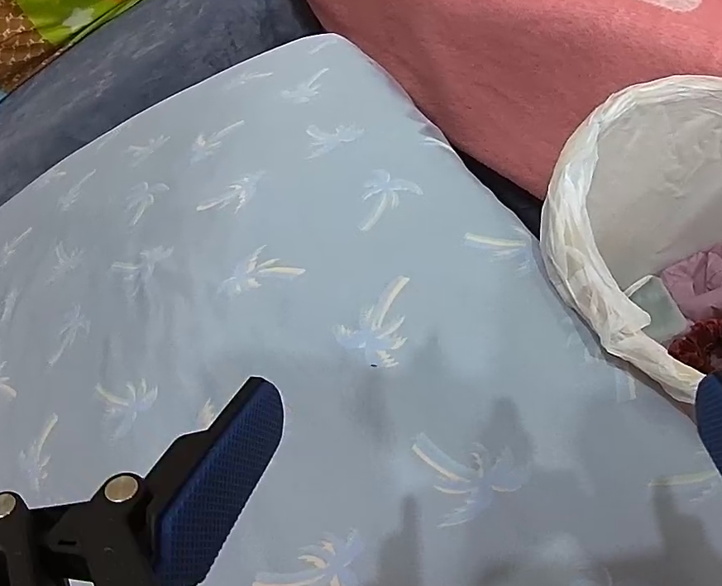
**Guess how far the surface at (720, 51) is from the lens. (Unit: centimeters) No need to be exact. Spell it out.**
Twenty-seven centimetres.

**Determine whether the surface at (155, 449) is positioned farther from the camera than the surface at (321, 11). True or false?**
False.

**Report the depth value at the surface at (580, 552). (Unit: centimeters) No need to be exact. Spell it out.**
Seventeen centimetres.

